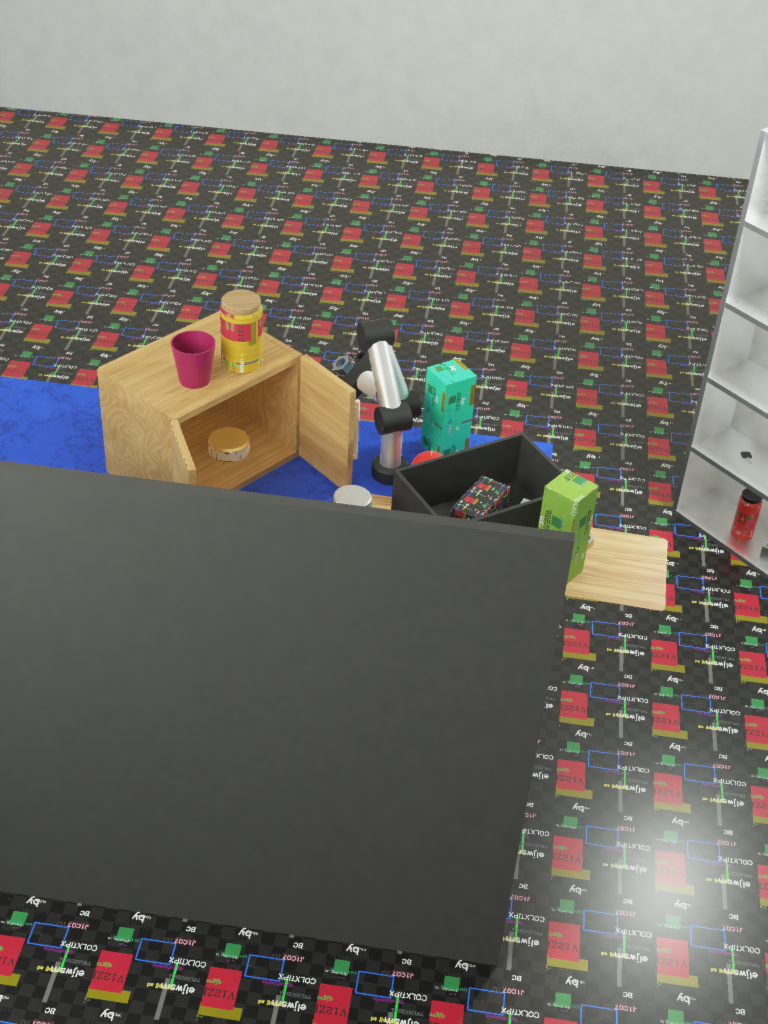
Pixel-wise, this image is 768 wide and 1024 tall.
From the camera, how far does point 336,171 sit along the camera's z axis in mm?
5415

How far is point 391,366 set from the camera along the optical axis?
279.4 cm

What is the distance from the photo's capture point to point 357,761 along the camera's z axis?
2429 mm

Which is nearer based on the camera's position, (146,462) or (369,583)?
(369,583)

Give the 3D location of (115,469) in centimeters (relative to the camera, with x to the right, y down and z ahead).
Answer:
(-54.3, -8.6, 283.0)

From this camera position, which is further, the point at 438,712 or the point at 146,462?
the point at 146,462

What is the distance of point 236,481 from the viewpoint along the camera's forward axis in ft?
9.299

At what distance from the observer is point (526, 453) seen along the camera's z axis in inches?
111.48

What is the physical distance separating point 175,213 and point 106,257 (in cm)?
39.5

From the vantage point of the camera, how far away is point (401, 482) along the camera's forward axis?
269.9 cm

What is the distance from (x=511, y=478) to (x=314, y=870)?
0.879 m

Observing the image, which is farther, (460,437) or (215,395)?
(460,437)

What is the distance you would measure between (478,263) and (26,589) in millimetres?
2965

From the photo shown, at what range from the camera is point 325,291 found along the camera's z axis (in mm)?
4713

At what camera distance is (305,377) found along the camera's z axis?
279.2 centimetres

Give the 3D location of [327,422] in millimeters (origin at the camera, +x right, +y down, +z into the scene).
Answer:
(-113, -179, 2793)

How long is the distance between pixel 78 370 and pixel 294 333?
69.8 centimetres
